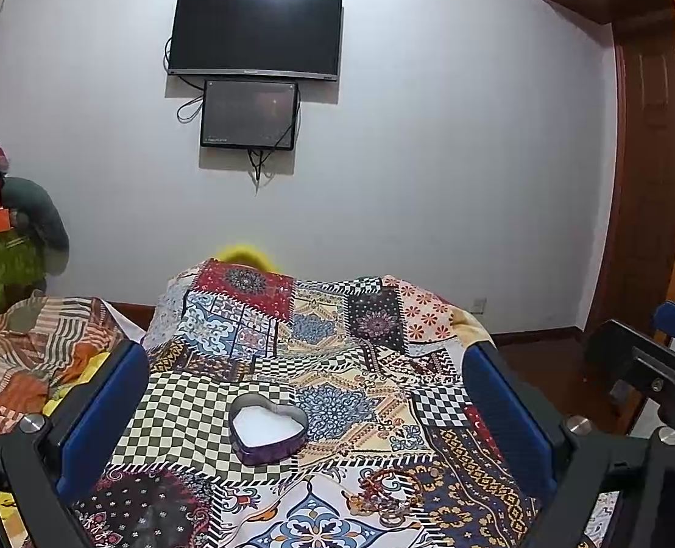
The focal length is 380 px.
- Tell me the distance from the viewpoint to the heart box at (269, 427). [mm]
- Roughly 439 millimeters.
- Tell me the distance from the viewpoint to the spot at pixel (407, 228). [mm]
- Roughly 1744 millimeters.
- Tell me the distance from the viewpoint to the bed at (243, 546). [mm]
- Roughly 259 millimeters.
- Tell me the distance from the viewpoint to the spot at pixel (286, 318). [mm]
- Roughly 888 millimeters.
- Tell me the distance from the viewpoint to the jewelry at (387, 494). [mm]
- Roughly 338 millimeters.
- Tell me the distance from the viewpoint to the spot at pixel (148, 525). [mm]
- Roughly 262 millimeters.
